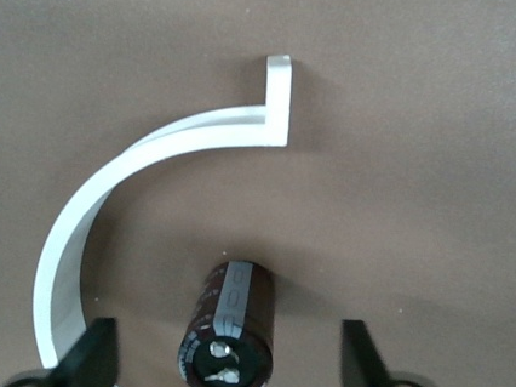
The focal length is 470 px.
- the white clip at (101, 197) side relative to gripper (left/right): Left
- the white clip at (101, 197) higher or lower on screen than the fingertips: Higher
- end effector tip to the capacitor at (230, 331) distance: 2.7 centimetres
